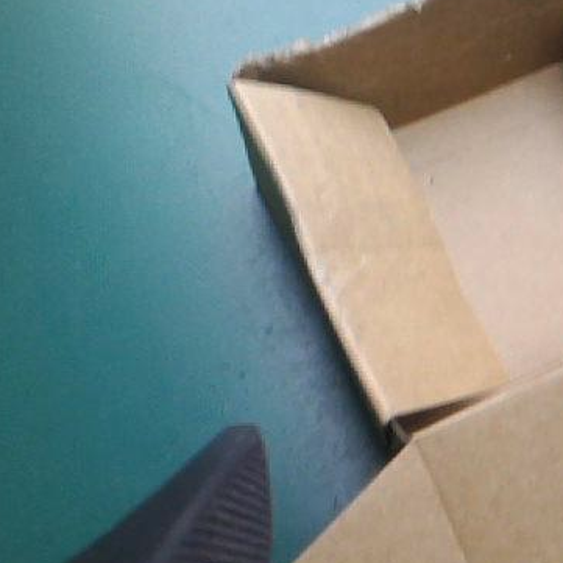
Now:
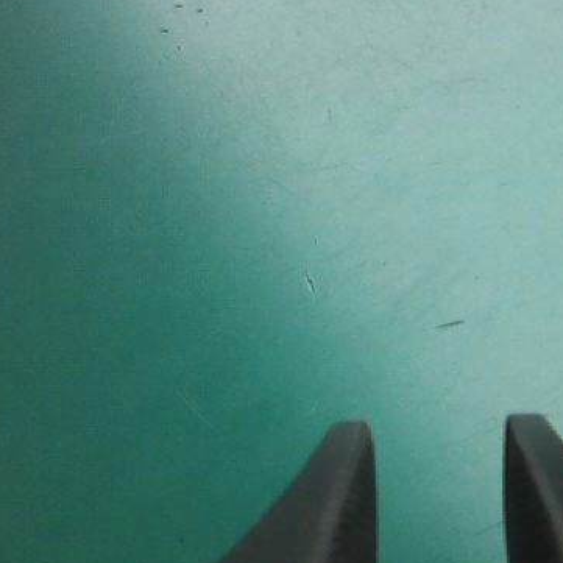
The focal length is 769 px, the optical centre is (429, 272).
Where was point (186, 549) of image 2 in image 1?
out of view
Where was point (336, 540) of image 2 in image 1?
on the gripper
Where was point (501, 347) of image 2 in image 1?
out of view
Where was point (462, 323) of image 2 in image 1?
out of view
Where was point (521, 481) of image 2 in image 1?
on the gripper
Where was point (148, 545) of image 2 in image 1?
out of view
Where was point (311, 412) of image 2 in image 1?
out of view
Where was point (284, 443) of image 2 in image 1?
out of view
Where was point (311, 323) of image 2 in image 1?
out of view
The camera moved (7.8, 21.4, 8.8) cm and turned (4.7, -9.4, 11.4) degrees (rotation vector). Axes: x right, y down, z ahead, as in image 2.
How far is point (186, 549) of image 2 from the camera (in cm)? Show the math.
Match in image 1: out of view, so can't triangulate
Depth: about 22.8 cm
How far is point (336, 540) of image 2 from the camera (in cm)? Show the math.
Match in image 1: it moves with the camera, so can't triangulate
Depth: about 8.4 cm
